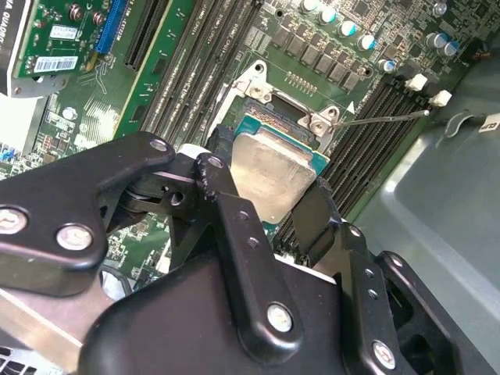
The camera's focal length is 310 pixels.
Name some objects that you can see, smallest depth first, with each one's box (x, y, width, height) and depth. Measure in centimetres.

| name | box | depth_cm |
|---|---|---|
| white plastic connector | [178, 144, 33, 16] | 12.0 |
| black RAM slot | [124, 0, 45, 71] | 17.3 |
| silver blue capacitor | [318, 6, 19, 19] | 17.4 |
| black RAM slot | [141, 0, 75, 133] | 17.7 |
| silver blue capacitor | [338, 20, 19, 18] | 17.7 |
| white plastic connector | [405, 73, 22, 18] | 18.1 |
| silver blue capacitor | [357, 34, 20, 17] | 18.1 |
| silver blue capacitor | [426, 33, 22, 16] | 18.2 |
| silver blue capacitor | [438, 41, 21, 16] | 18.4 |
| white plastic connector | [429, 90, 23, 17] | 18.5 |
| green computer motherboard | [0, 0, 500, 282] | 18.6 |
| silver blue capacitor | [377, 59, 19, 15] | 18.6 |

